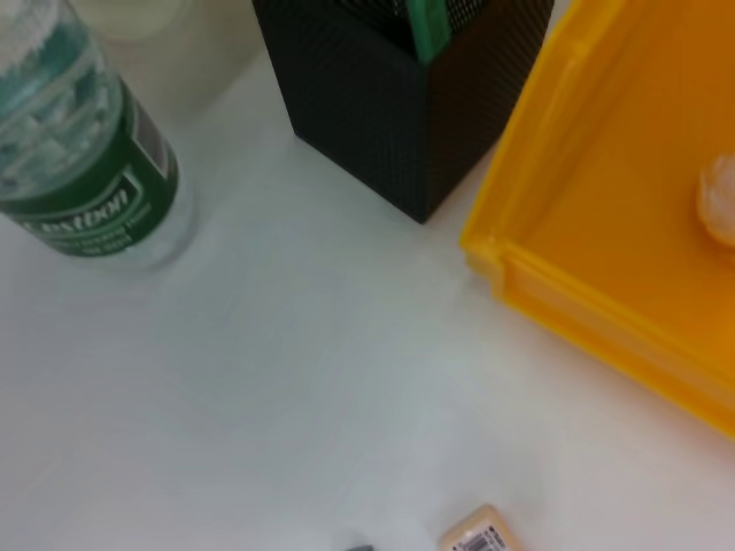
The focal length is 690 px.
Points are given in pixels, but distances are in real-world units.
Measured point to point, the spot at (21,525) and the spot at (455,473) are 15.8 cm apart.
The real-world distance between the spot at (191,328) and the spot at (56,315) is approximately 5.4 cm.
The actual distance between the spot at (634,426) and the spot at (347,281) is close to 11.9 cm.
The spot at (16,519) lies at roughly 25.4 cm from the camera.
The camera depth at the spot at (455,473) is 25.0 cm.
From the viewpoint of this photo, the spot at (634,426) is 25.2 cm away.
